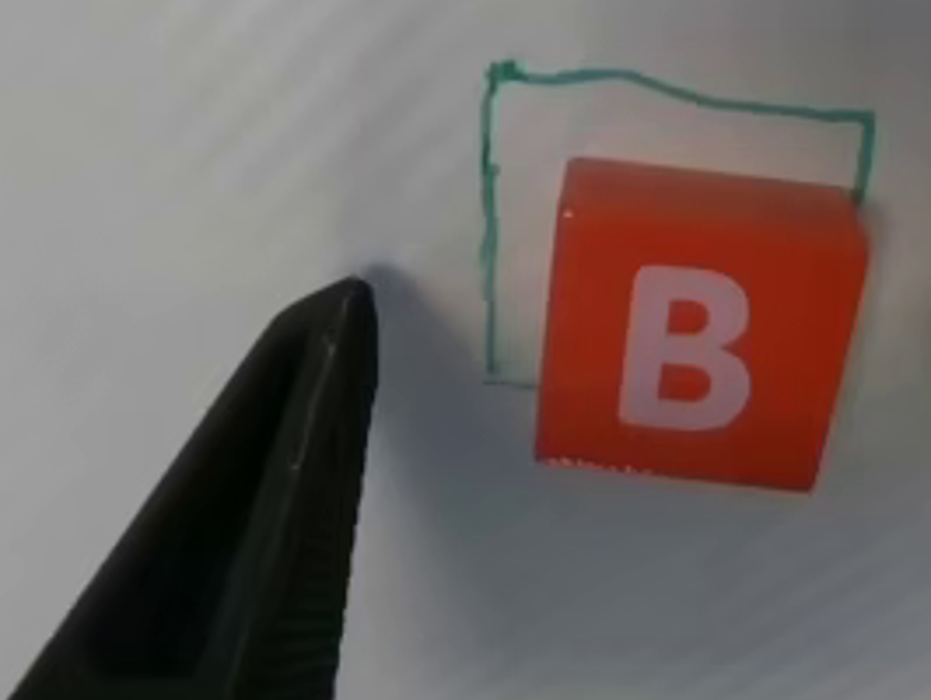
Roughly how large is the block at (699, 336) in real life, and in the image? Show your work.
Physical size: about 3.1 cm
Edges: (682, 478), (720, 176)
Size in the image = sqrt((720 - 682)^2 + (478 - 176)^2) = 304 px
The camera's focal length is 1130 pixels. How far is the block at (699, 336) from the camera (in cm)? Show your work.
Depth = focal length * physical size / size in the image = 1130 * 3.1 / 304 = 11.5 cm
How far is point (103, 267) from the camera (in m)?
0.127
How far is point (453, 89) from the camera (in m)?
0.116
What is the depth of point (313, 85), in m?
0.117
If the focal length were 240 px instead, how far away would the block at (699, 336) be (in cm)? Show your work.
Depth = focal length * physical size / size in the image = 240 * 3.1 / 304 = 2.4 cm
